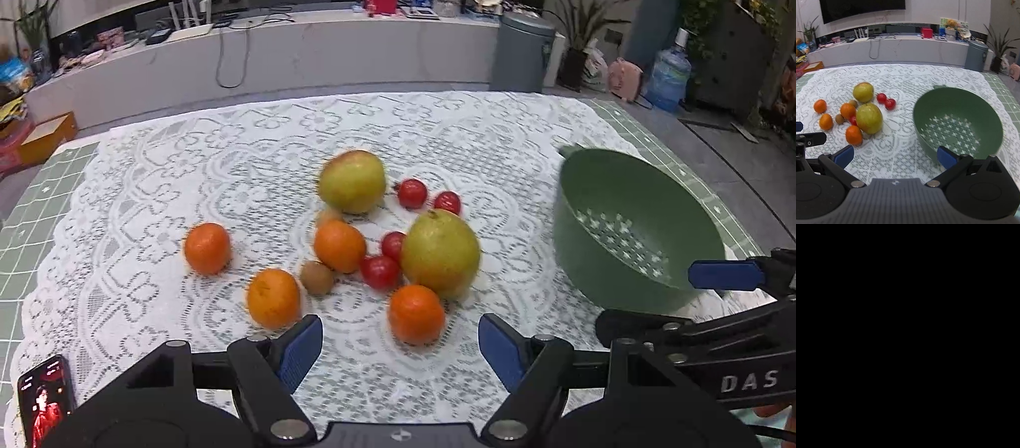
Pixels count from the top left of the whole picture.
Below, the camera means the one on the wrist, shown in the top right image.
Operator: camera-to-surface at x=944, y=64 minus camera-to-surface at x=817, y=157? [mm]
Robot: 1319
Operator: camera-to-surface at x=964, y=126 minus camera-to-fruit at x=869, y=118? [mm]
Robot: 53
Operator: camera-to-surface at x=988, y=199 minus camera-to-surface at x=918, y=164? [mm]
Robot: -218
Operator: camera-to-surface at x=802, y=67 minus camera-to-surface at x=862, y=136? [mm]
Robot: 1205
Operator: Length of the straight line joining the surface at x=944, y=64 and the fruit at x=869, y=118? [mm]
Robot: 1547
